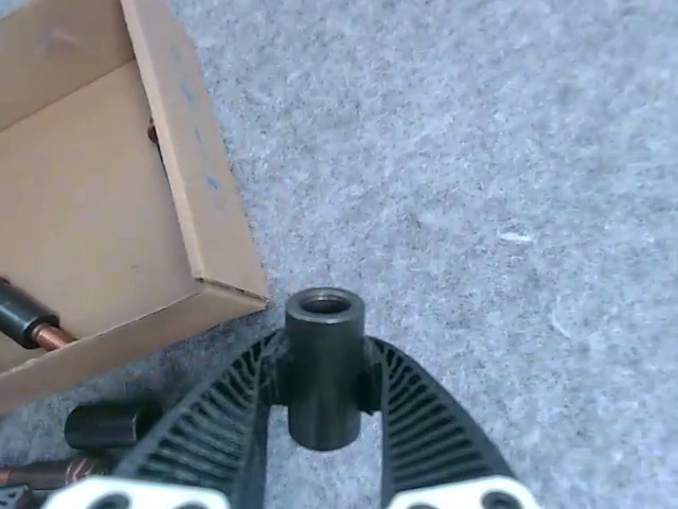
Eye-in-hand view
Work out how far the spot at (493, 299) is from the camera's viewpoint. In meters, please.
0.180 meters
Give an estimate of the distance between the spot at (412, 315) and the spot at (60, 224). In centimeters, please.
17.7 centimeters
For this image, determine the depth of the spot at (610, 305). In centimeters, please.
17.1 centimeters
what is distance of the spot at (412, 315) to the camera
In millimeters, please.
186 millimeters
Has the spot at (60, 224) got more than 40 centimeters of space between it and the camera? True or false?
false
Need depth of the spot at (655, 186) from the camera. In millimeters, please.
176 millimeters
